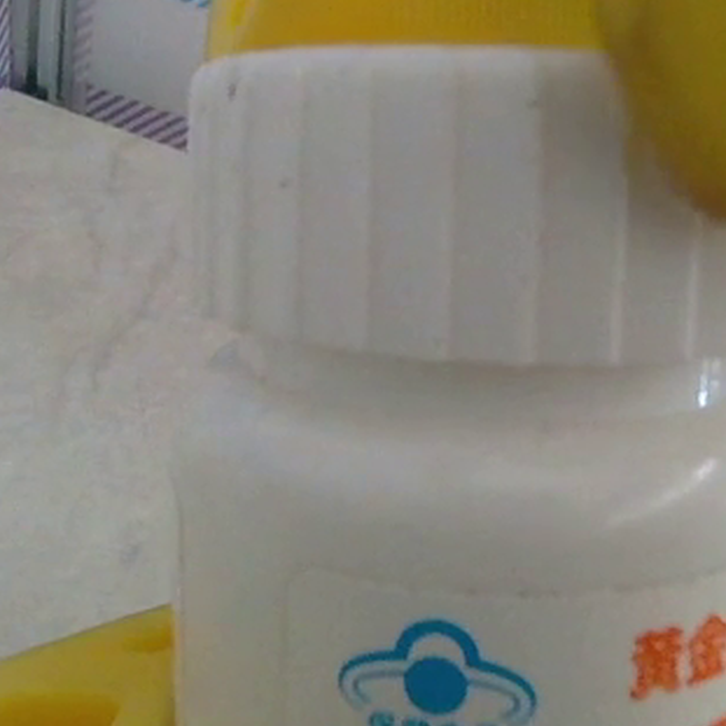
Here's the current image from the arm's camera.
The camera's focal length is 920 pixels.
If you cropped rows off the top of the photo one at a time, which of the ribbed white cap at (426, 204) or the small white bottle at (484, 475) would disappear first? Return JSON.
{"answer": "the ribbed white cap"}
After turning the picture upside down, would the ribbed white cap at (426, 204) end up nearer the top edge than the small white bottle at (484, 475)? Return JSON.
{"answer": "no"}
Would cropping away the left half of this picture keep the small white bottle at (484, 475) in view? Return JSON.
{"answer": "yes"}
